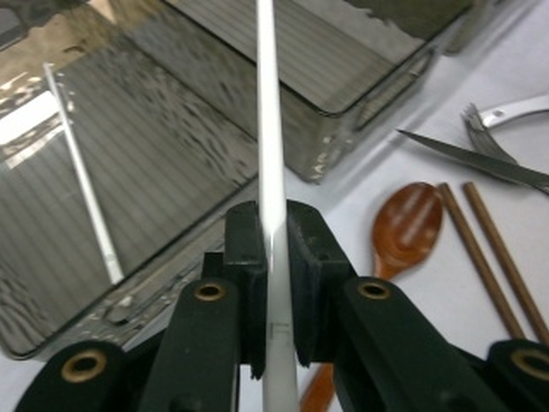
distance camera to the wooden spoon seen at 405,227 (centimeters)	25.3
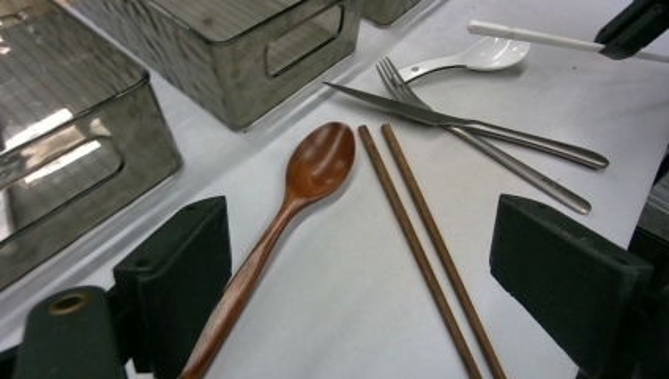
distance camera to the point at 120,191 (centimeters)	20.8
